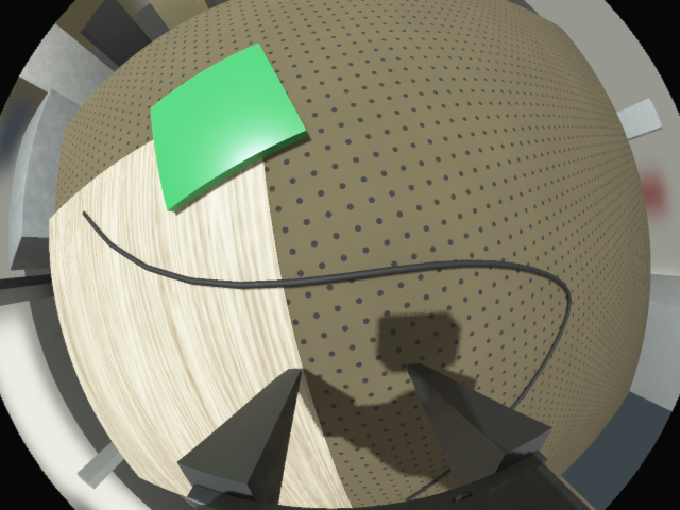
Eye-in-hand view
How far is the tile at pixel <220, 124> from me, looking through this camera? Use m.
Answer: Seen from the camera, the tile at pixel <220, 124> lies at a depth of 0.108 metres.
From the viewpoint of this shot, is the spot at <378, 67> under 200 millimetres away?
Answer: yes
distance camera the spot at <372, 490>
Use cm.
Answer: The z-distance from the camera to the spot at <372, 490> is 12.4 centimetres.
